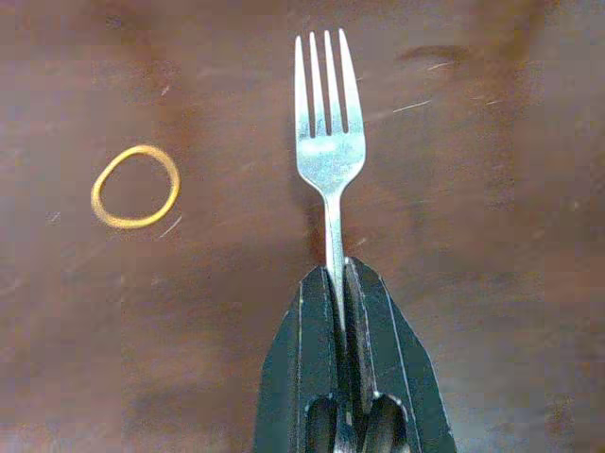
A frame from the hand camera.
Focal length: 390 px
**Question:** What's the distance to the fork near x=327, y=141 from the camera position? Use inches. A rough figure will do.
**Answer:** Maybe 4 in.

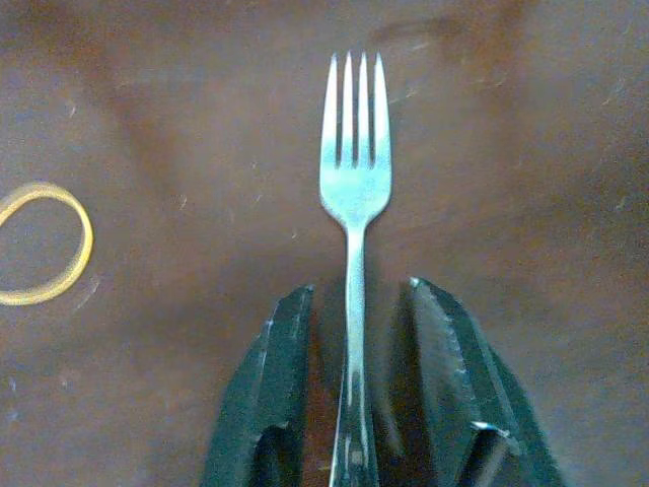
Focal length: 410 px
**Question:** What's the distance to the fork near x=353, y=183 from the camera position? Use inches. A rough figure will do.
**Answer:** Maybe 5 in.

